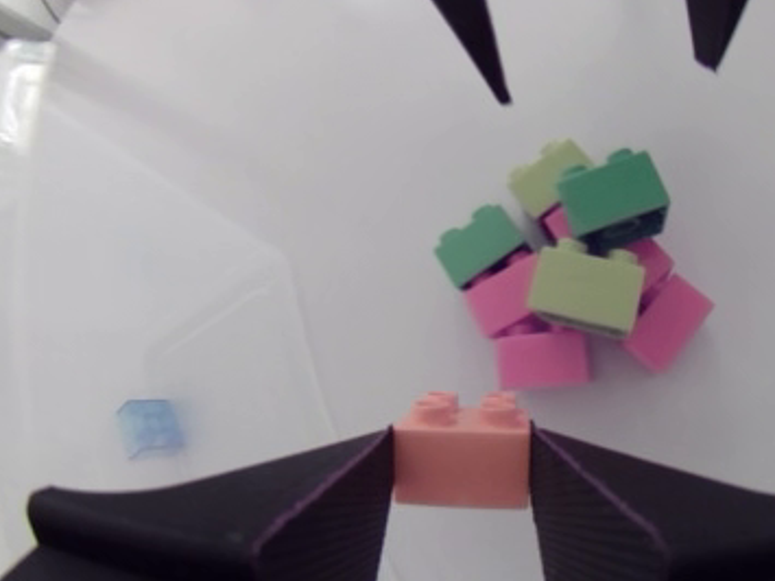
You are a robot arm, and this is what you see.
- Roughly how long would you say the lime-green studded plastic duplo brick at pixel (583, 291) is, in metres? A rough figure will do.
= 0.03
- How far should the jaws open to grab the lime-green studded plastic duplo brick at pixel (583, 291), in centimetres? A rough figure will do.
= 2
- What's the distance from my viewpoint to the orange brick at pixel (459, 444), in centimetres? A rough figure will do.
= 11
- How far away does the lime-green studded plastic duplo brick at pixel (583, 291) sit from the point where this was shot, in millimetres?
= 139
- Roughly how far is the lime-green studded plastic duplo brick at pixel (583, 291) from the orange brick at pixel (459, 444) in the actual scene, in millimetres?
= 60
